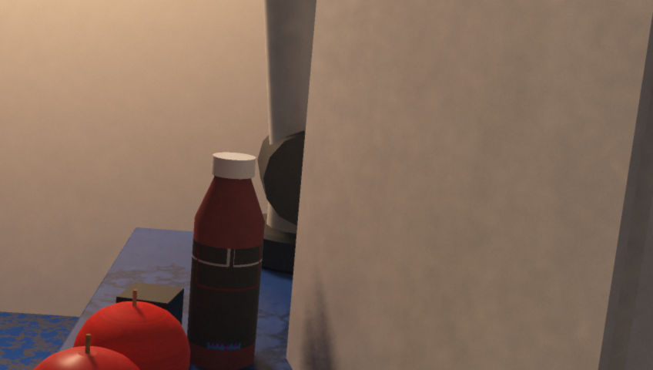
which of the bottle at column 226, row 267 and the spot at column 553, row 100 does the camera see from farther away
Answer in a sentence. It would be the bottle at column 226, row 267.
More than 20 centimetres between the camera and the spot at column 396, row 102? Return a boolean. true
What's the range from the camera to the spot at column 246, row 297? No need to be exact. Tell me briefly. Looks like 64 centimetres.
